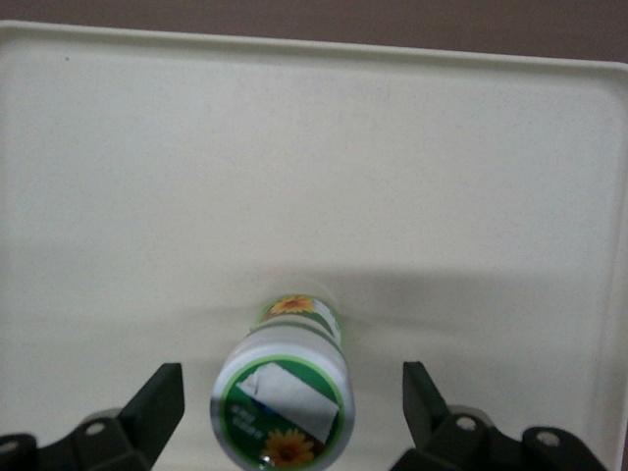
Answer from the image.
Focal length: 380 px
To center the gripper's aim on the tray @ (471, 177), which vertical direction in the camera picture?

up

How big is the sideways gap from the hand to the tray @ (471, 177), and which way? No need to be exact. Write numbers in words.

right four inches

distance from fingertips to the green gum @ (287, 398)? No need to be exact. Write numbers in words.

one inch

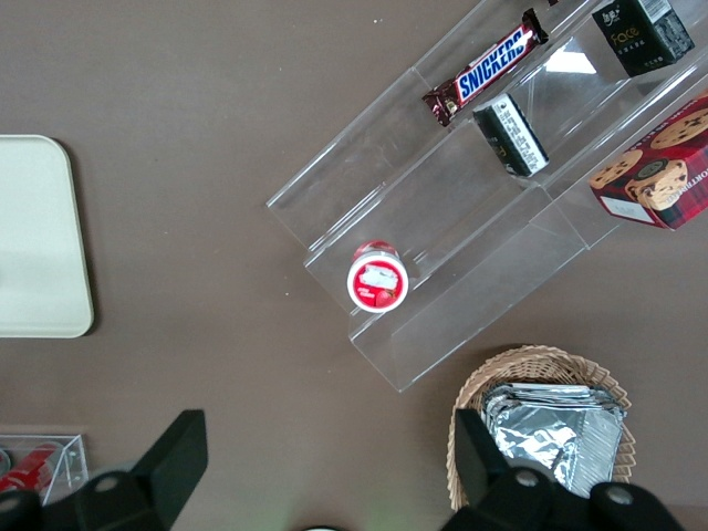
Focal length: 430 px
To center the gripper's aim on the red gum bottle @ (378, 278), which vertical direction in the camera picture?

up

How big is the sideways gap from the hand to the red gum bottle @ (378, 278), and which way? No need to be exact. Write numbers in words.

right one inch

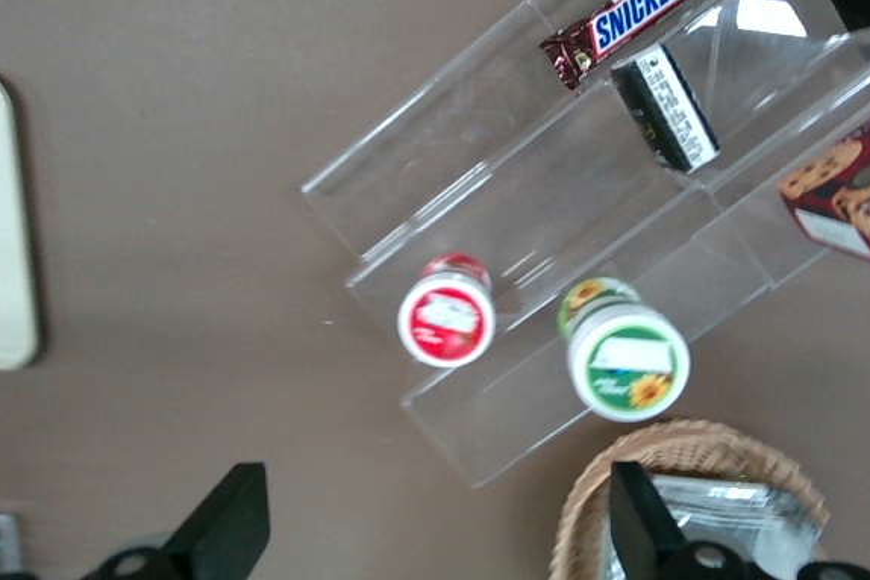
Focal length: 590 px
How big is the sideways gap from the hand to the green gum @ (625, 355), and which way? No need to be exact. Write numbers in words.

right three inches

